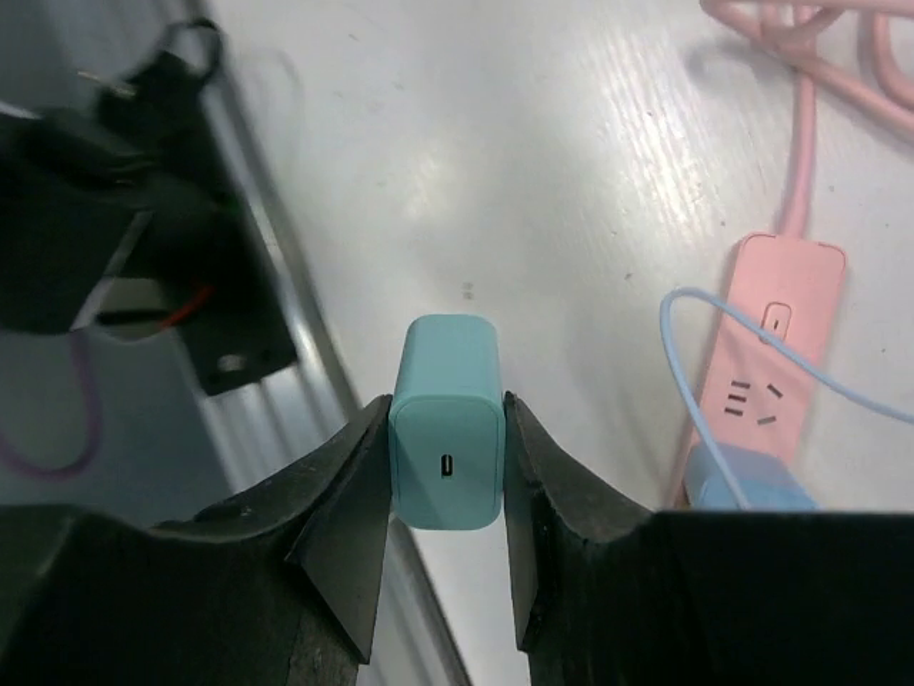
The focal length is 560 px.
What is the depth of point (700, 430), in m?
0.257
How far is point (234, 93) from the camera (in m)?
0.332
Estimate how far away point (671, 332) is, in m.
0.282
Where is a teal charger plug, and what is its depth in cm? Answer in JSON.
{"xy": [446, 420], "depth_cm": 12.7}
